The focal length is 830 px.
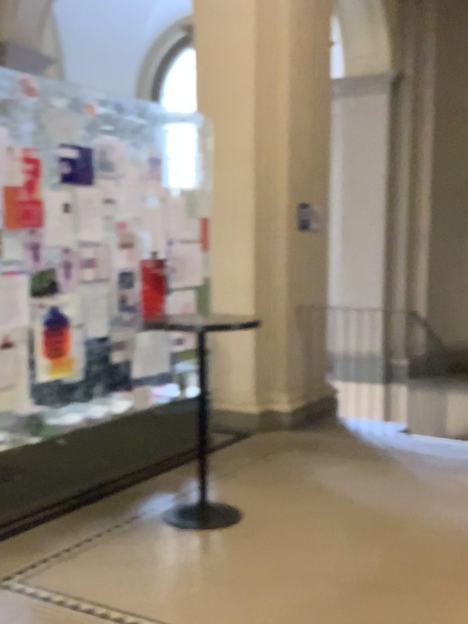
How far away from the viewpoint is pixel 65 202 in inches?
187

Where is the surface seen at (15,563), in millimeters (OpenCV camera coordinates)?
(-1042, 1198, 3862)

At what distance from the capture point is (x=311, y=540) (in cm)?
419

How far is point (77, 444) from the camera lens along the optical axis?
487 centimetres

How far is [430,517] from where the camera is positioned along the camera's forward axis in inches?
177

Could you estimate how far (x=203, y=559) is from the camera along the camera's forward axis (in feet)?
12.9

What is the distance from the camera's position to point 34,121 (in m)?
4.50

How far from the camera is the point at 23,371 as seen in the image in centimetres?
454

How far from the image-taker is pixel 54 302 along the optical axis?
4710 mm

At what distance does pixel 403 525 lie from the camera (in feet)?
14.4

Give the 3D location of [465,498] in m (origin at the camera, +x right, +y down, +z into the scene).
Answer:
(1.35, 1.09, 4.80)
